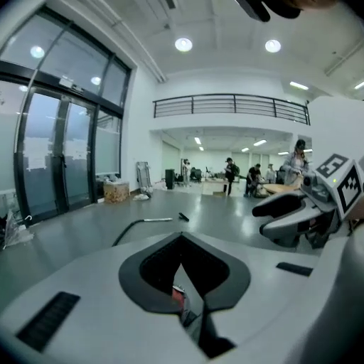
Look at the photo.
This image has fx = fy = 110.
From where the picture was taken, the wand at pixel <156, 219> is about 1.84 m away.
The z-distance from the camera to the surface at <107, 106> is 2.16 m.
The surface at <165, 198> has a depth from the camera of 3.08 m.
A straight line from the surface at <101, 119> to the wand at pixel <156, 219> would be 2.89 m long.
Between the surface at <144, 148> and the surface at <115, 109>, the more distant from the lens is the surface at <144, 148>.
